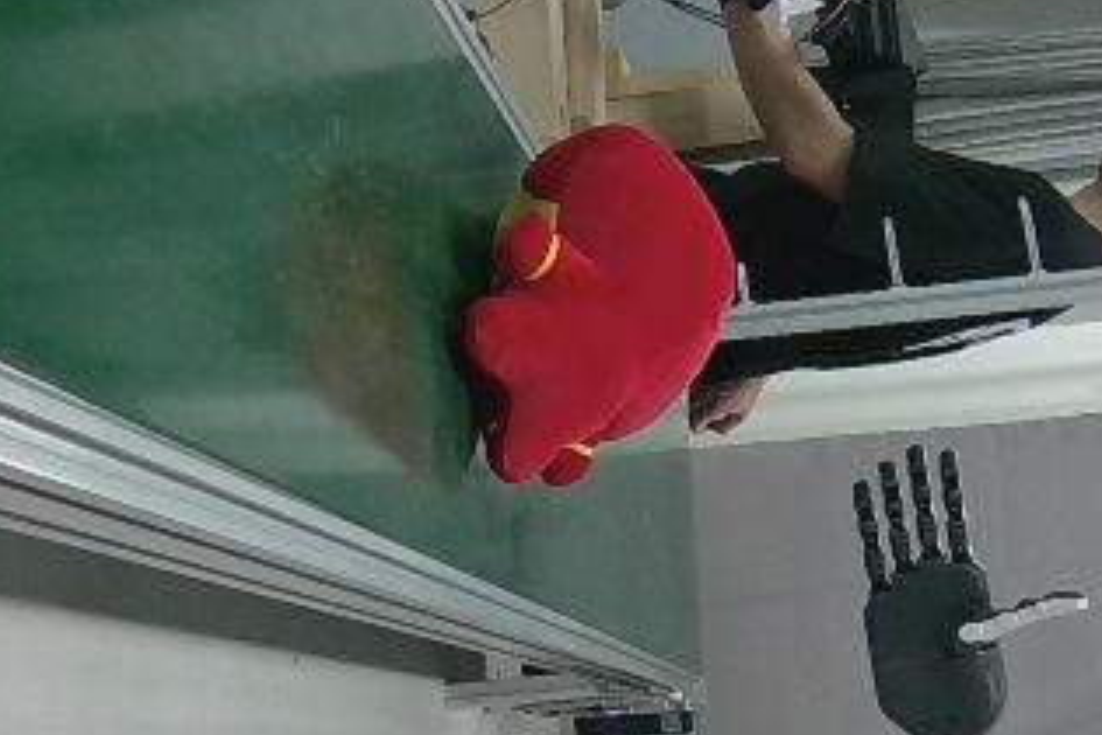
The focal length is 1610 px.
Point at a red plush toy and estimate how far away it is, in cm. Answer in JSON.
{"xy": [606, 316], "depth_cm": 73.8}
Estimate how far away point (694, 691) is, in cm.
143.6
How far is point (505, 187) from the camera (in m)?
0.83
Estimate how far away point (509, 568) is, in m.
0.77
